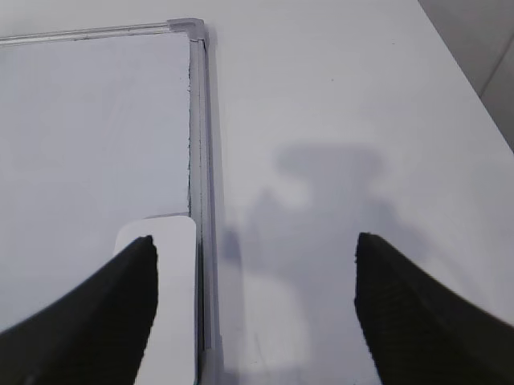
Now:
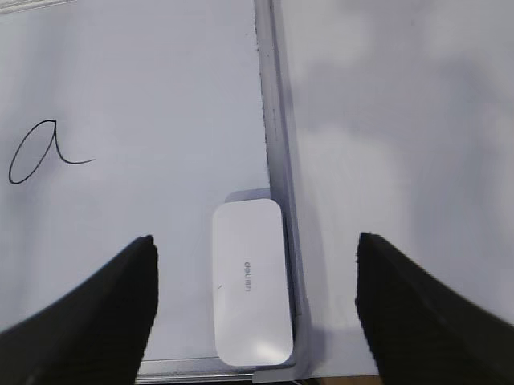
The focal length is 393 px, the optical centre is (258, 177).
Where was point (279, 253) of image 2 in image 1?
[189, 268]
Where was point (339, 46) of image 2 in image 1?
[267, 94]
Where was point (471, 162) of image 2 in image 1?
[391, 194]
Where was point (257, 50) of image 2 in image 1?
[189, 91]
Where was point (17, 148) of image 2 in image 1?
out of view
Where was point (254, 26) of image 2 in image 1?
[188, 72]
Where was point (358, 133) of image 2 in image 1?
[283, 165]
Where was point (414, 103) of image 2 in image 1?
[336, 142]
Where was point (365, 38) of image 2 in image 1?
[290, 89]
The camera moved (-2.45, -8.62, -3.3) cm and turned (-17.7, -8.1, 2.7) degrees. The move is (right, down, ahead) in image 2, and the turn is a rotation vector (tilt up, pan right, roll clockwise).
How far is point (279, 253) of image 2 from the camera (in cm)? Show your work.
Match in image 1: (189, 268)
Lens distortion: small
With the camera's turn undone = (189, 268) rotated by (17.7, 8.1, -2.7) degrees = (248, 146)
Disparity in y = 146 - 253 = -107 px
Pixels from centre = 146 - 177 = -31 px
Depth = (focal length · move down - pixels from centre · move ahead) / disparity = (393 · (-8.62) - (-31) · (-3.3)) / (-107) = (-3387.66 - 102.3) / (-107) = -3489.96 / (-107) = 32.6 cm
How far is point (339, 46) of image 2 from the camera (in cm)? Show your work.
Match in image 1: (267, 94)
Lens distortion: small
With the camera's turn undone = (267, 94) rotated by (17.7, 8.1, -2.7) degrees = (321, -51)
Disparity in y = -51 - 46 = -97 px
Pixels from centre = -51 - 177 = -228 px
Depth = (focal length · move down - pixels from centre · move ahead) / disparity = (393 · (-8.62) - (-228) · (-3.3)) / (-97) = (-3387.66 - 752.4) / (-97) = -4140.06 / (-97) = 42.7 cm
